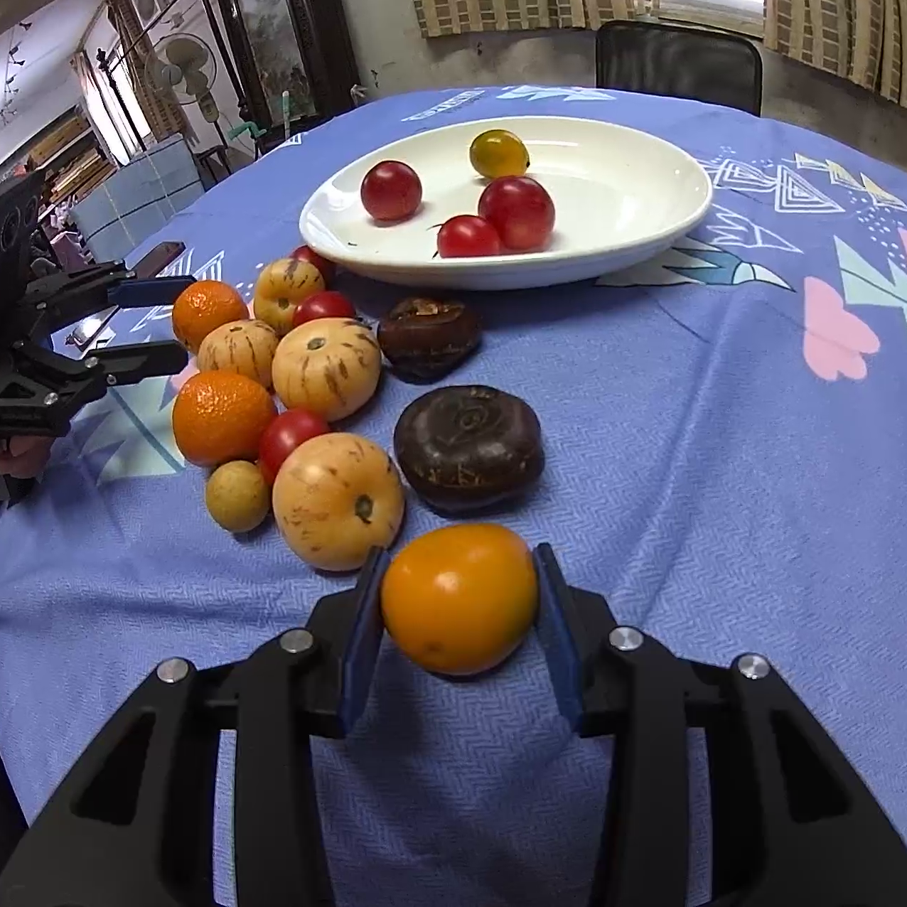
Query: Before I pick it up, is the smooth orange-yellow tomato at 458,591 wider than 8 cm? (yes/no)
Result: No
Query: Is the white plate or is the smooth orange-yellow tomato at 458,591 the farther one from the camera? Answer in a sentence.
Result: Comparing the smooth orange-yellow tomato at 458,591 and the white plate, the more distant object is the white plate.
